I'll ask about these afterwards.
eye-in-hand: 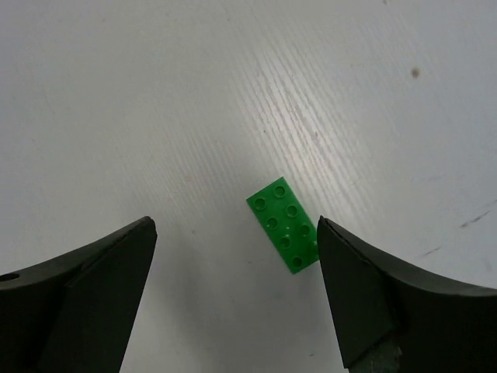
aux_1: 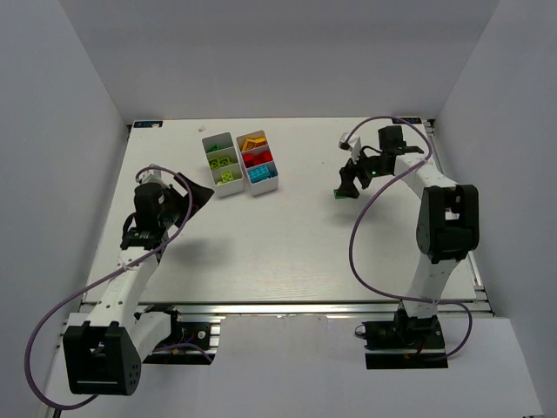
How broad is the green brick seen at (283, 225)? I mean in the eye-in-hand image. Approximately 1.2 inches.
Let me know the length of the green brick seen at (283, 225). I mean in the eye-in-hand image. Approximately 2.5 inches.
